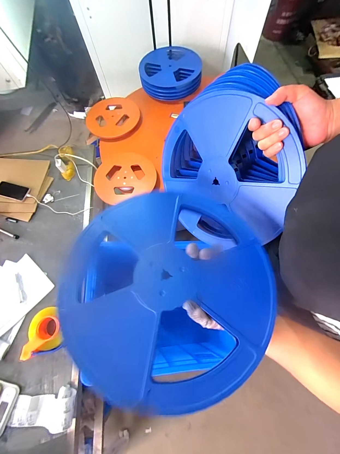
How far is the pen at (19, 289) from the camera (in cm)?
79.4
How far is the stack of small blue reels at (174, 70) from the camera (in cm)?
106.1
